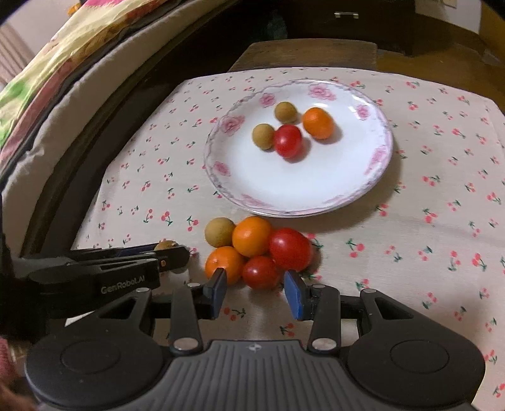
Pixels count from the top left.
The small tomato near <260, 272>, when compared with the flowered plate near <372, 177> in the photo, sits on the left.
Vertical direction in the photo, the small tomato near <260, 272> to the flowered plate near <372, 177>: up.
